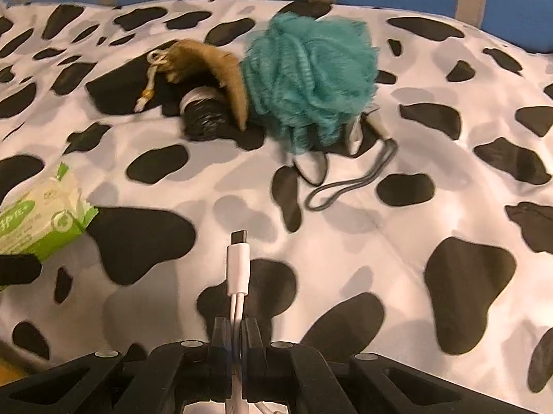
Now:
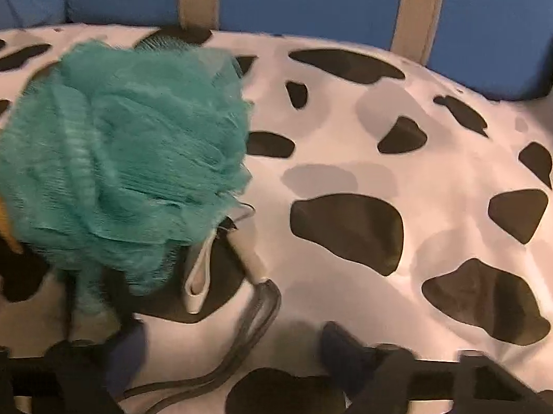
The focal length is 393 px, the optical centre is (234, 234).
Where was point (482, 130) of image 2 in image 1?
[518, 71]
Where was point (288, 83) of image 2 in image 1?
[389, 40]
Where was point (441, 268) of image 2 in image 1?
[483, 140]
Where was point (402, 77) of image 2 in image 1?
[462, 36]
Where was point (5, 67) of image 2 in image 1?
[183, 26]
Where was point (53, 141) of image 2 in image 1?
[290, 60]
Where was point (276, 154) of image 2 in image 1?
[386, 82]
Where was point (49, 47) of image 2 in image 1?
[210, 13]
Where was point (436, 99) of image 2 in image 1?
[484, 50]
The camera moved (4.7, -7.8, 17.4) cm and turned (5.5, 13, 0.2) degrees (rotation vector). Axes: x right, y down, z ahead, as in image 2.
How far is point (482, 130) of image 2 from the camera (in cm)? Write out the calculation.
Match in image 1: (518, 71)
Lens distortion: too large to triangulate
Depth ≈ 28.5 cm
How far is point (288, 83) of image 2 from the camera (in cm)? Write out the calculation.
Match in image 1: (389, 40)
Lens distortion: too large to triangulate
Depth ≈ 30.8 cm
